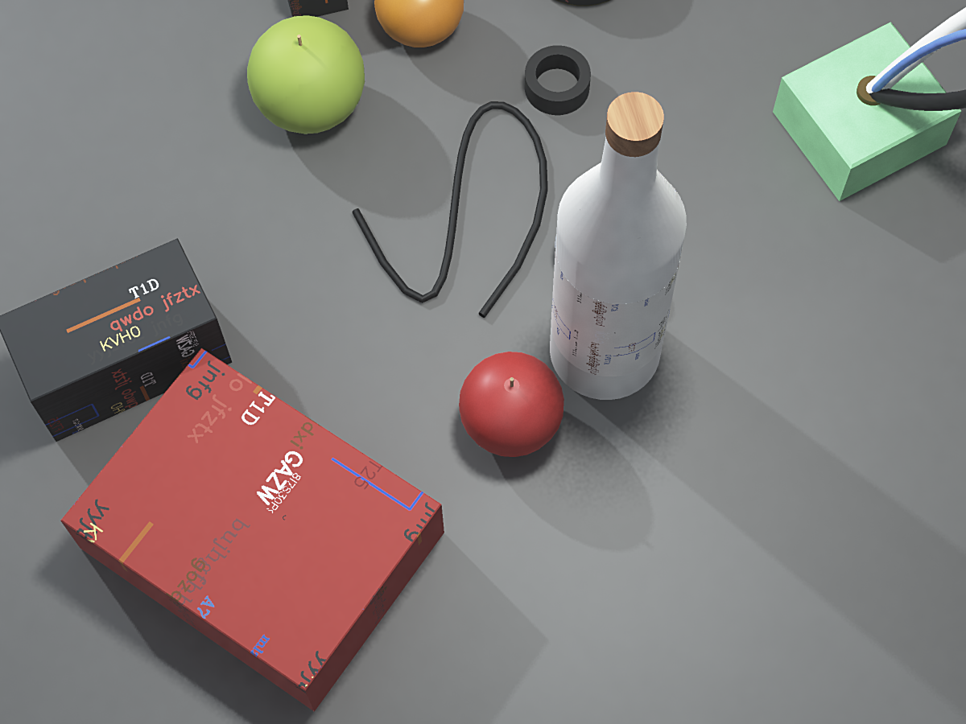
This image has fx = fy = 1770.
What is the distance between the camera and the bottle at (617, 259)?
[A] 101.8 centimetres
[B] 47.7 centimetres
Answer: A
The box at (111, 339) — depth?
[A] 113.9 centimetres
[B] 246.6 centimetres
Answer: A
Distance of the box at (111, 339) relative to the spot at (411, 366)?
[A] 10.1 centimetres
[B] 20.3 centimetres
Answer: B
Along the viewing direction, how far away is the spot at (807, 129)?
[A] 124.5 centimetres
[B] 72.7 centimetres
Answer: A
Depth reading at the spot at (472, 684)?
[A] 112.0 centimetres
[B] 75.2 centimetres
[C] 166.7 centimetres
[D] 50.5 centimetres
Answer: A
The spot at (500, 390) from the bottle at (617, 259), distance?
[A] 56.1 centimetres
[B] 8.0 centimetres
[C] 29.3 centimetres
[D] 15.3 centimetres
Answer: D
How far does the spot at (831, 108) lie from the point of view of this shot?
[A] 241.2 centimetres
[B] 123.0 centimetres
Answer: B
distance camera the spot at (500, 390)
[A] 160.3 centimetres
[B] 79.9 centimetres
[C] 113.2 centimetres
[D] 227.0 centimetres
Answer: C
